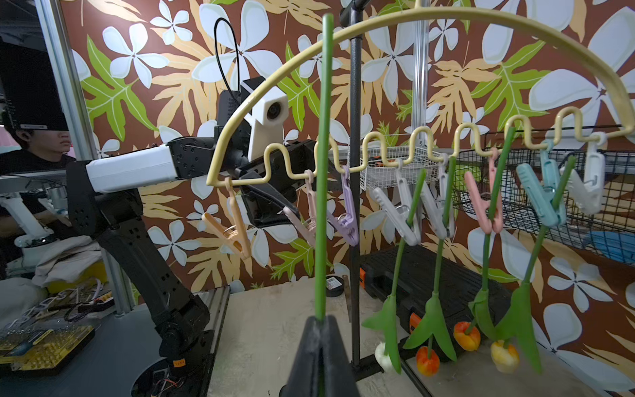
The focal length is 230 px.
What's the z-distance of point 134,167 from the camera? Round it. 0.39 m
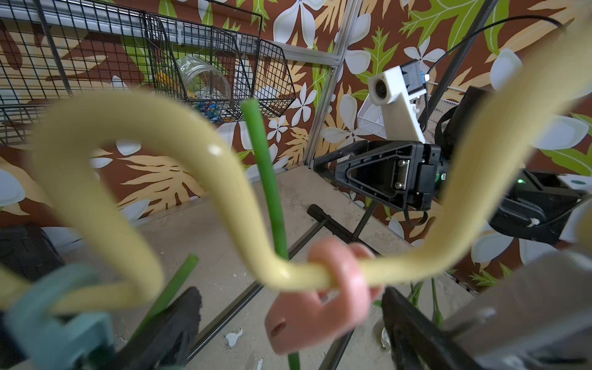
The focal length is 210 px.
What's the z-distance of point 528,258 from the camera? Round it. 0.53 m
